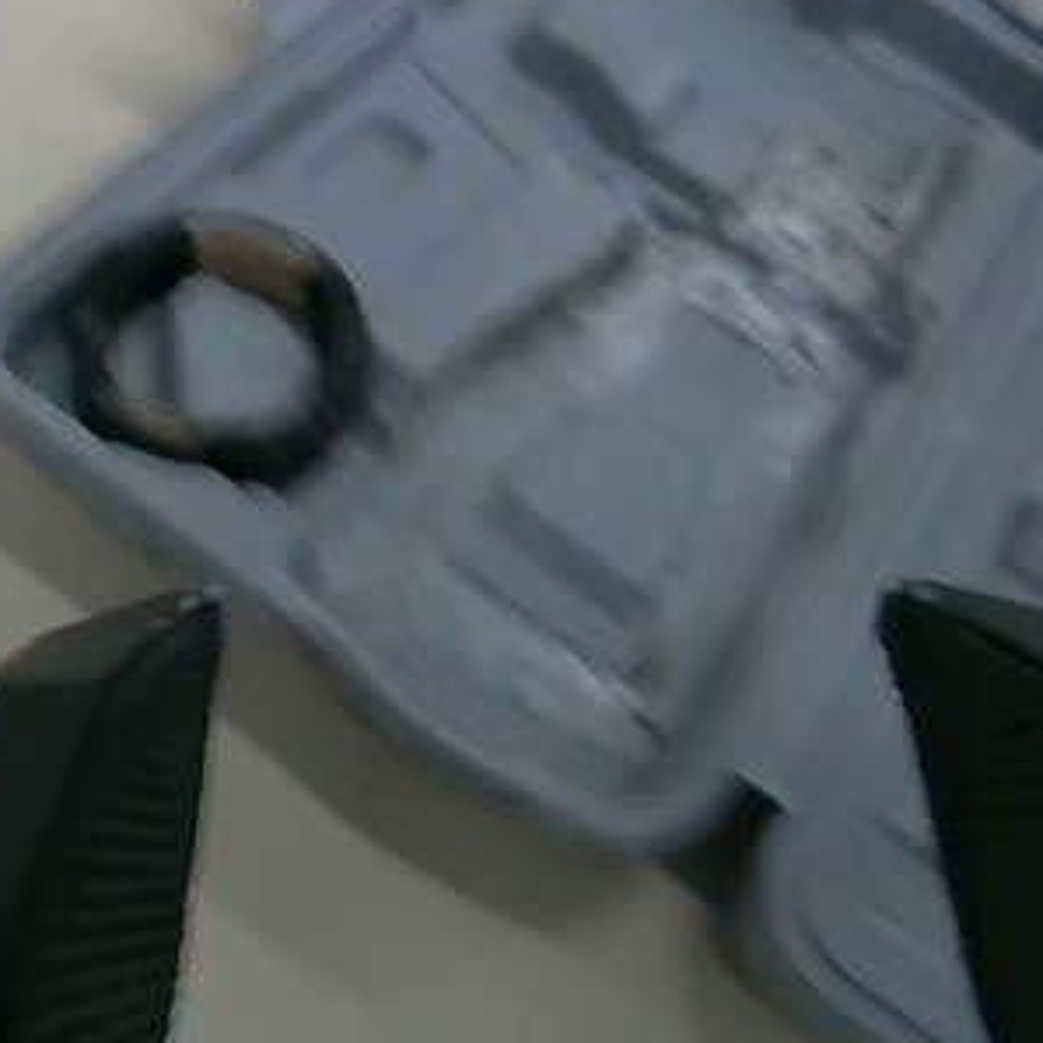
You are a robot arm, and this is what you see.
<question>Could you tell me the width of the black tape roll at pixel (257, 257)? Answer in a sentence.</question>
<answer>From the image, the width of the black tape roll at pixel (257, 257) is estimated at 1.7 inches.</answer>
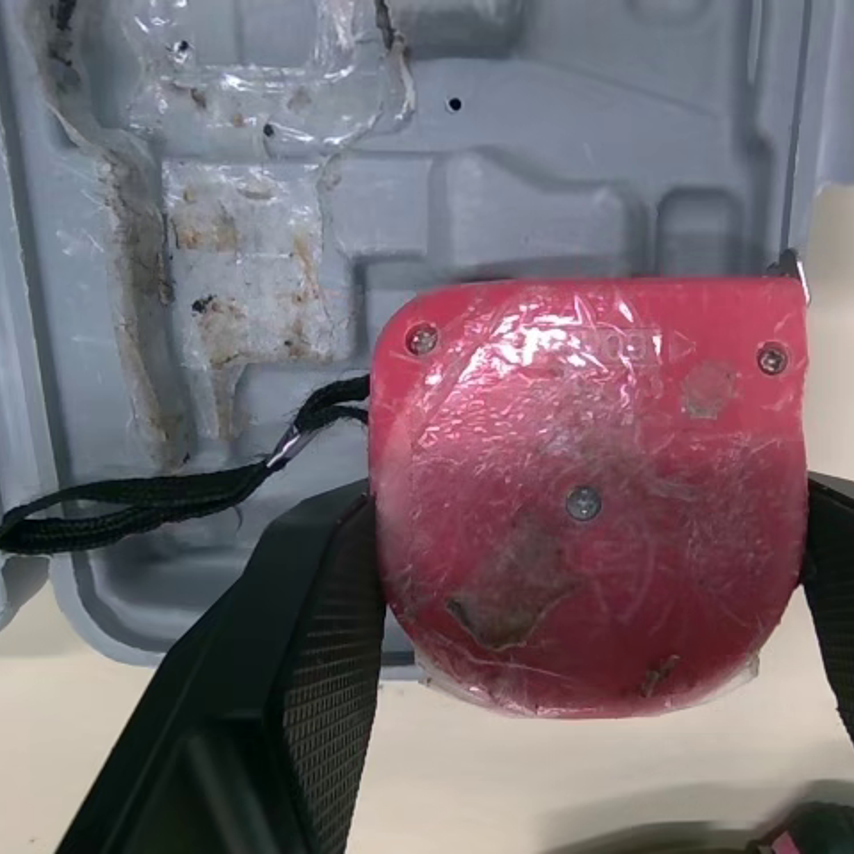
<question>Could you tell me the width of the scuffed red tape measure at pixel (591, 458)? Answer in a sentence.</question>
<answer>From the image, the width of the scuffed red tape measure at pixel (591, 458) is estimated at 2.2 inches.</answer>
